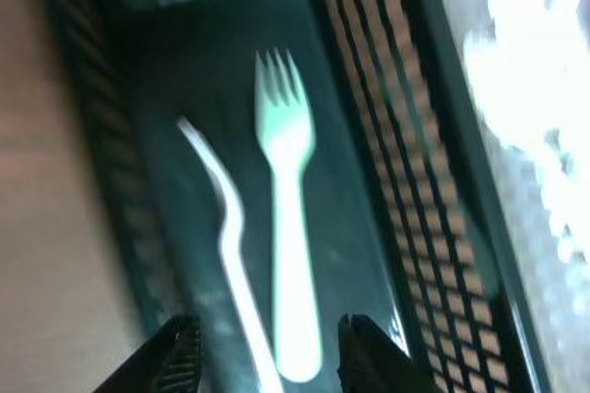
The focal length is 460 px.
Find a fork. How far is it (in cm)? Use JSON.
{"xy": [284, 127], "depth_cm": 22.9}
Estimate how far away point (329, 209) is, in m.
0.234
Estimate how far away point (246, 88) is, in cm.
22.8
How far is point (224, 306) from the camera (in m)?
0.223
